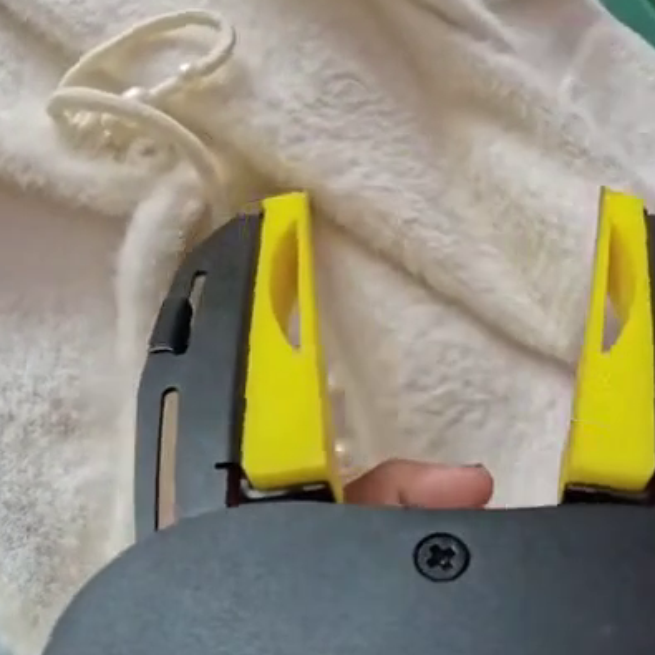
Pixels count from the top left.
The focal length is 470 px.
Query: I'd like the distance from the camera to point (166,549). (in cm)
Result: around 6.2 cm
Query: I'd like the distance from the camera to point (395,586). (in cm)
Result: around 5.3 cm
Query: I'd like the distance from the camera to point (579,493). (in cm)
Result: around 6.6 cm
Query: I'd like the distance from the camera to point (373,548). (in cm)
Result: around 5.7 cm
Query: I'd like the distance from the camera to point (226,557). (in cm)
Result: around 6.0 cm
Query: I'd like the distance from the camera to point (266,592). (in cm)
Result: around 5.6 cm
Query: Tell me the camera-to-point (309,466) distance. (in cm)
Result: around 7.5 cm
